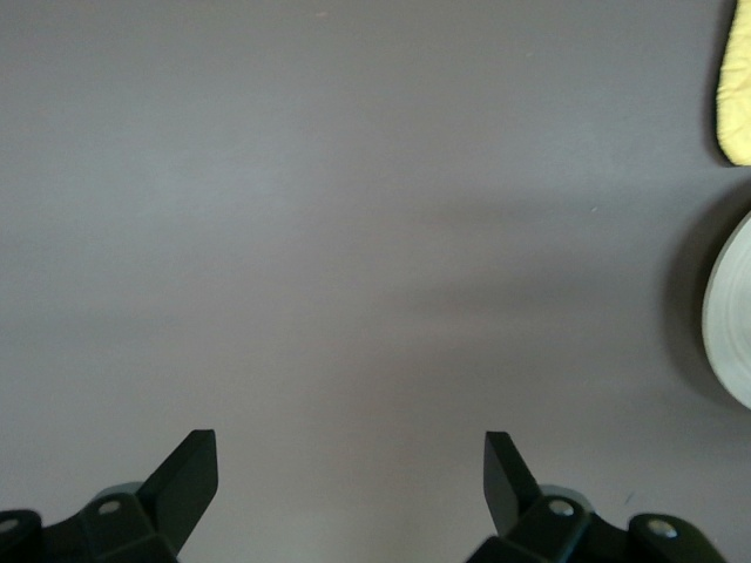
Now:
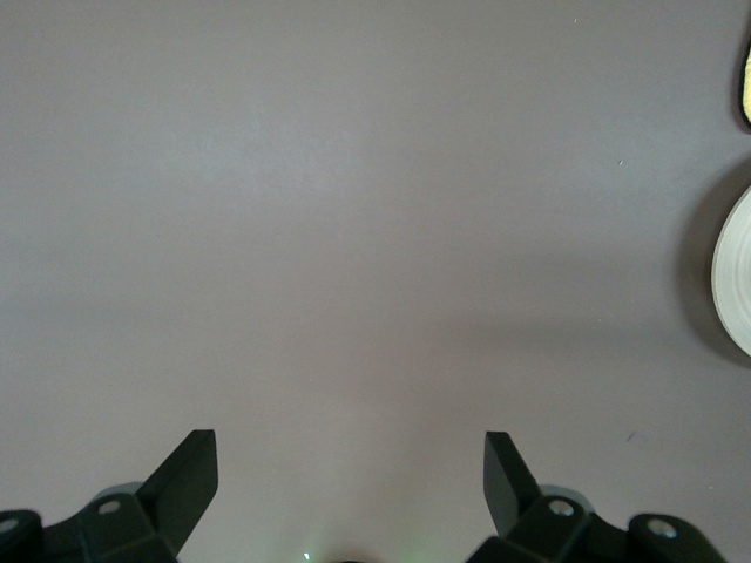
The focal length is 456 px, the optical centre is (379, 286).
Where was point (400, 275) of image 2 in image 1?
[360, 357]
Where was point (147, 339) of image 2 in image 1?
[67, 461]
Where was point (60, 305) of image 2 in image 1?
out of view
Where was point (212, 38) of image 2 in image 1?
[101, 102]
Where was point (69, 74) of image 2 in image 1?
out of view
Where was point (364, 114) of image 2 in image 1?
[297, 179]
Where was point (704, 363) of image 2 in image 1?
[698, 412]
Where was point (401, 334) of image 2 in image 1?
[369, 422]
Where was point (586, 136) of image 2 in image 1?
[553, 184]
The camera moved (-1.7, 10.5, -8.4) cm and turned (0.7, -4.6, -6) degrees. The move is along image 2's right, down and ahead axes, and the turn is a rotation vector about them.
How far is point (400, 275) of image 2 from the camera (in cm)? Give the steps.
In image 1: (360, 357)
Lens distortion: small
Without the rotation = (360, 357) rotated by (-0.7, 4.6, 6) degrees = (389, 362)
Parallax in y = 362 − 275 = 87 px
Pixels from centre = 362 − 286 = 76 px
Depth = (focal length × move down − pixels from centre × move ahead) / parallax = (456 × 10.5 − 76 × (-8.4)) / 87 = (4788 − (-638.4)) / 87 = 5426.4 / 87 = 62.4 cm
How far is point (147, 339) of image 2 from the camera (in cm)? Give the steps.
In image 1: (67, 461)
Lens distortion: small
Without the rotation = (67, 461) rotated by (-0.7, 4.6, 6) degrees = (101, 428)
Parallax in y = 428 − 339 = 89 px
Pixels from centre = 428 − 286 = 142 px
Depth = (focal length × move down − pixels from centre × move ahead) / parallax = (456 × 10.5 − 142 × (-8.4)) / 89 = (4788 − (-1192.8)) / 89 = 5980.8 / 89 = 67.2 cm
